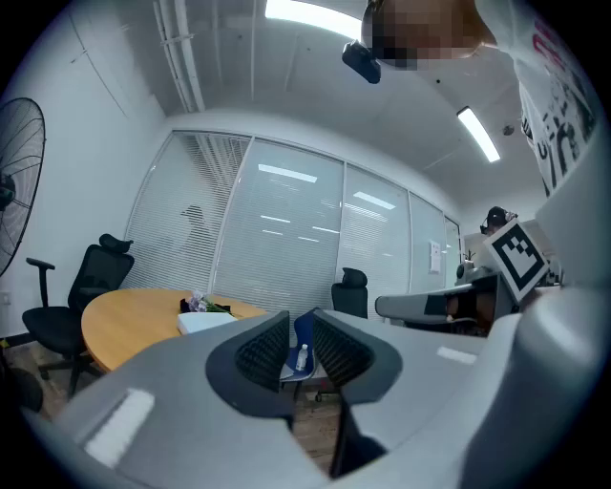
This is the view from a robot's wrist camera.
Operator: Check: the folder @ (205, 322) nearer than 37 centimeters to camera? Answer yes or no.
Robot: no
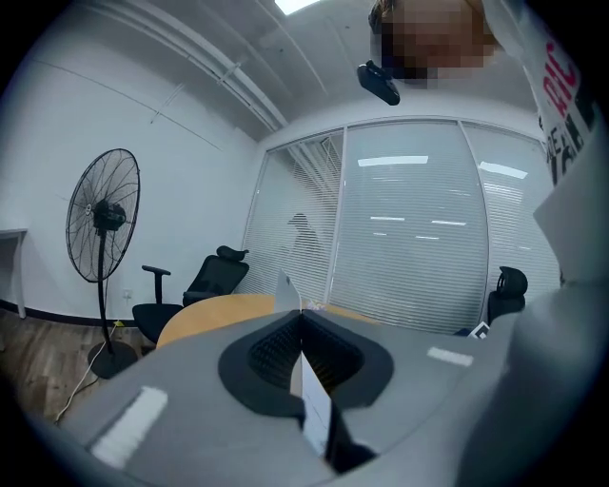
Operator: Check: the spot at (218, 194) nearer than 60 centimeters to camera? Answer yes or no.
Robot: no
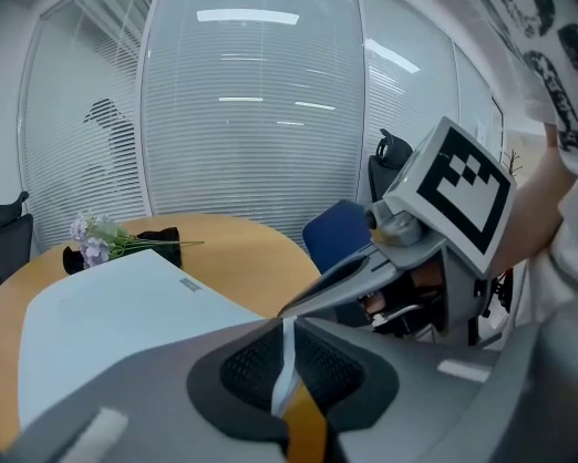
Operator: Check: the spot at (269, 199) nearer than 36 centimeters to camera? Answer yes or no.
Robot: no
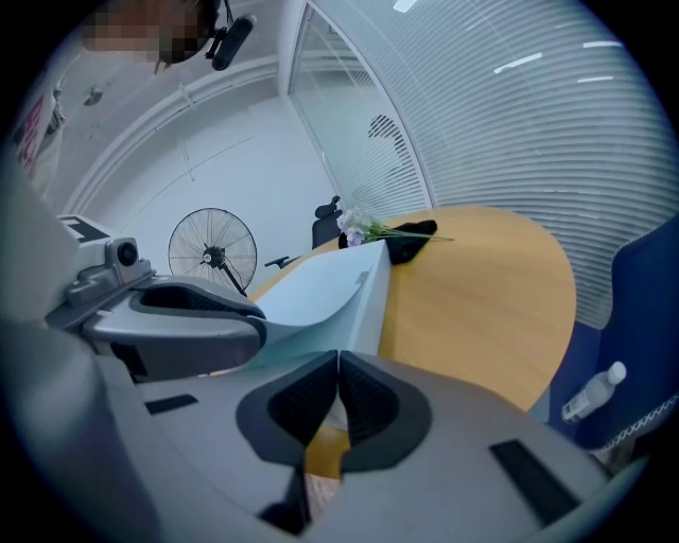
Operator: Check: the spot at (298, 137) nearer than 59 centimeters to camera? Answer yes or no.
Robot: no
